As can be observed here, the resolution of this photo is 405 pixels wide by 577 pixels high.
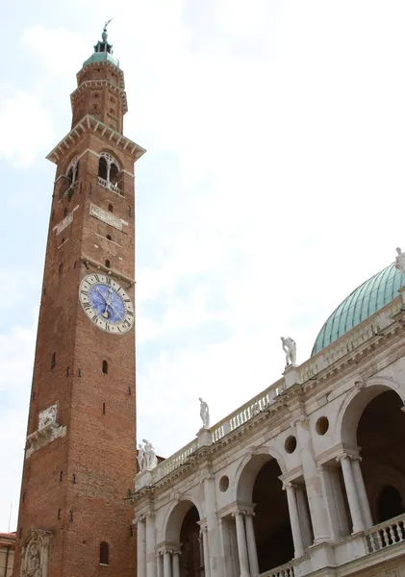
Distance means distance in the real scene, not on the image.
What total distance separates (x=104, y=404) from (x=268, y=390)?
11582mm

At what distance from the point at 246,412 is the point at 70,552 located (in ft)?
32.7

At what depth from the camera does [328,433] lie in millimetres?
21219

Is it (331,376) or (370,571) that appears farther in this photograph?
(331,376)

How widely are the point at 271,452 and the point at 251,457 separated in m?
1.16

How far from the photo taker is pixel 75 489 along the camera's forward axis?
98.0ft

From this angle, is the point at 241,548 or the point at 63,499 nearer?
the point at 241,548

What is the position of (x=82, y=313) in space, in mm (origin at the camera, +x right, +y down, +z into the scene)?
(-6264, 1328, 35094)

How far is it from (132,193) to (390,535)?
2970 cm

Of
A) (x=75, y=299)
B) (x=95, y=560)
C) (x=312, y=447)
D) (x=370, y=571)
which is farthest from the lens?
(x=75, y=299)

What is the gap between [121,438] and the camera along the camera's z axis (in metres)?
33.3

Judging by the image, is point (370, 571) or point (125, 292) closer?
point (370, 571)

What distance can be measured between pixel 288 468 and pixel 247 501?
289 cm

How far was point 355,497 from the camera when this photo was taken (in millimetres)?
19609

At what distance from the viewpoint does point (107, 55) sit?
51031 mm

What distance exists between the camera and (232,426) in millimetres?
25984

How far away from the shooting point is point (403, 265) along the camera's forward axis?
20938 mm

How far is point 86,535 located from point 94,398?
6.58 meters

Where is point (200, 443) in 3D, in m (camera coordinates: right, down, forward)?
(-0.08, 6.17, 26.75)

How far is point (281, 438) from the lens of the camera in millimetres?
23203

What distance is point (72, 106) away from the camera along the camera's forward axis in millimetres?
49375

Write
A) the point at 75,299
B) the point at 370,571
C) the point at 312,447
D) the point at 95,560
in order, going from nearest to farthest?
the point at 370,571 → the point at 312,447 → the point at 95,560 → the point at 75,299

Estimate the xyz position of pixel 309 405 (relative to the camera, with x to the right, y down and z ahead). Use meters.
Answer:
(3.56, 3.90, 22.47)
